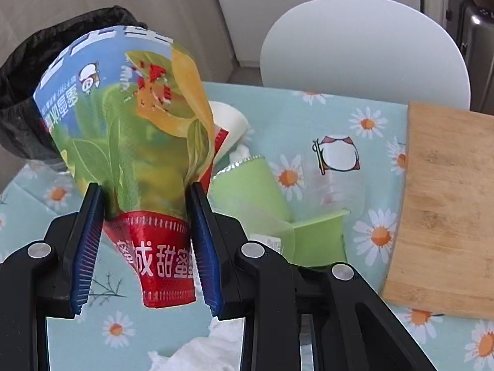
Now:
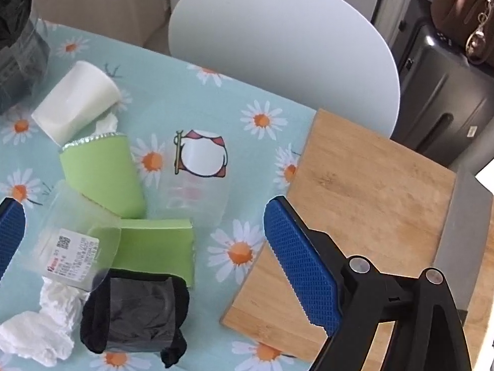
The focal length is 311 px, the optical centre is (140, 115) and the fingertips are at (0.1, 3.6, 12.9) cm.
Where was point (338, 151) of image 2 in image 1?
[434, 132]
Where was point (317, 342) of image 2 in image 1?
[460, 293]
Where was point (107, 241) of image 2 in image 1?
[286, 240]
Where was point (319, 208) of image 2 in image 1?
[433, 180]
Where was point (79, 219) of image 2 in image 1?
[260, 225]
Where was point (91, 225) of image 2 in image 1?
[270, 229]
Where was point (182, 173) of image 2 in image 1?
[327, 173]
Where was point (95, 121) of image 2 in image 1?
[228, 153]
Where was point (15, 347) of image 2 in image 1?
out of view
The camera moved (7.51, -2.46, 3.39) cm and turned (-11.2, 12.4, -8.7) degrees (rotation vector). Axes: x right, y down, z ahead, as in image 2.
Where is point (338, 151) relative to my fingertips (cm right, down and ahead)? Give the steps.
Same point in image 1: (434, 132)
Lens distortion: too large to triangulate
Estimated depth ~ 27.6 cm
Right of the camera ~ 20.8 cm
Down from the camera ~ 3.8 cm
Offset = (right, down, depth) - fingertips = (20.8, 3.8, 27.6) - (0.1, 3.6, 12.9) = (20.7, 0.2, 14.7) cm
Would the fingertips close on that exact spot? no
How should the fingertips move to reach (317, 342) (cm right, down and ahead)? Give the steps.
Same point in image 1: (460, 293)
Lens distortion: too large to triangulate
Estimated depth ~ 17.3 cm
Right of the camera ~ 14.7 cm
Down from the camera ~ 18.8 cm
Offset = (right, down, depth) - fingertips = (14.7, 18.8, 17.3) - (0.1, 3.6, 12.9) = (14.6, 15.2, 4.4) cm
Would the fingertips close on that exact spot? no
